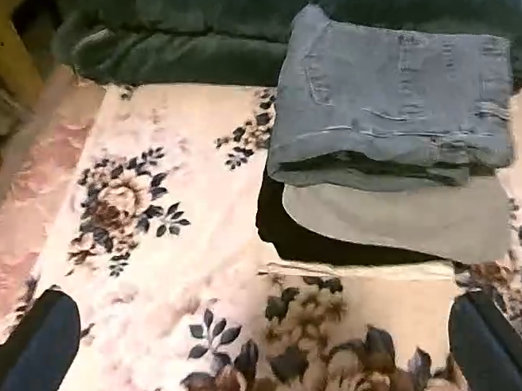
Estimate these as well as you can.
> Does a rightward nudge carry the jeans at (375,108) away from the centre or toward the centre of the image?
away from the centre
> Where should a robot be, right or left of the jeans at (375,108), to pull it away from the side edge of the picture it's nearest?
left
